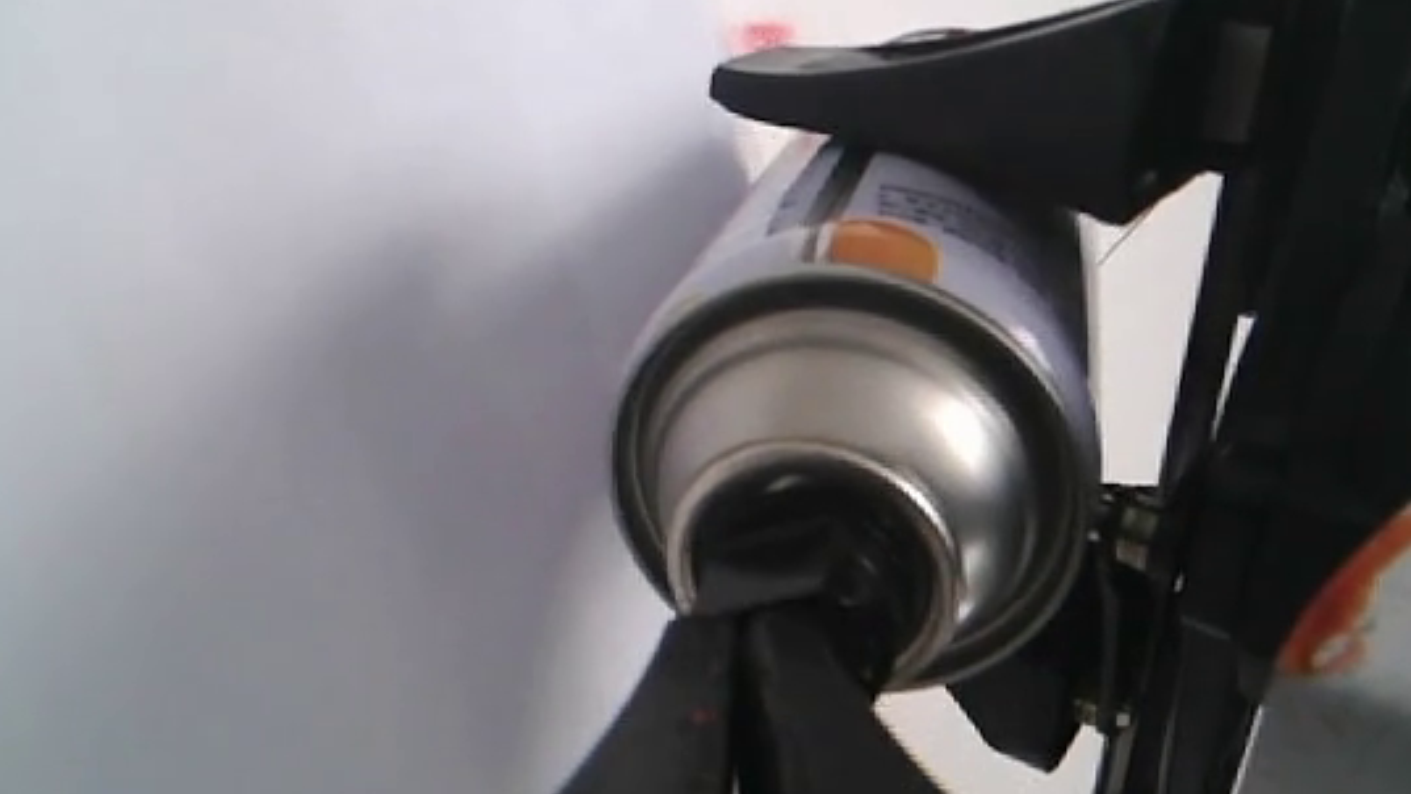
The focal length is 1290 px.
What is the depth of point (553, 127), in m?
0.245
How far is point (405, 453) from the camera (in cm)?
22.5
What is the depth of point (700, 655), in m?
0.105
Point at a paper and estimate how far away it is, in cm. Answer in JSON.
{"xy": [308, 159], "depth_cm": 20.7}
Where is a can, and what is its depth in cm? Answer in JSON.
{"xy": [876, 335], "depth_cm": 14.2}
